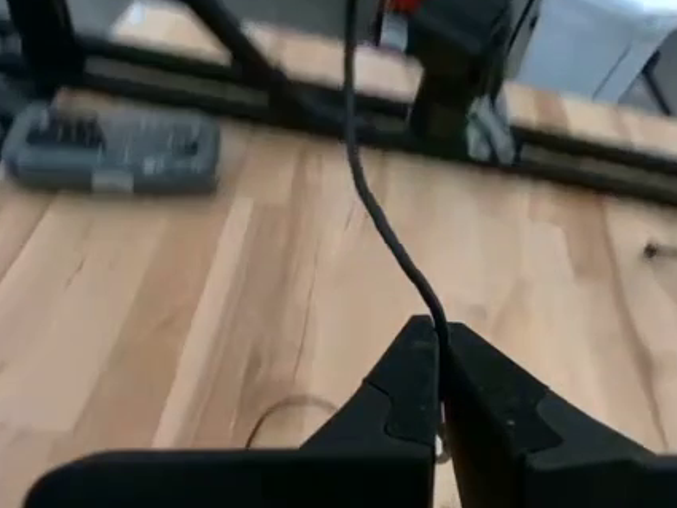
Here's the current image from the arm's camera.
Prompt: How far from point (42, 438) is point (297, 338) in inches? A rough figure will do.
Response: 6

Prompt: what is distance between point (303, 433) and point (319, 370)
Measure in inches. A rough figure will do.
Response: 2

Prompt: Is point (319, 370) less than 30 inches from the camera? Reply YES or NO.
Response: YES

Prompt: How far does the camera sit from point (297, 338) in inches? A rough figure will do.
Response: 15

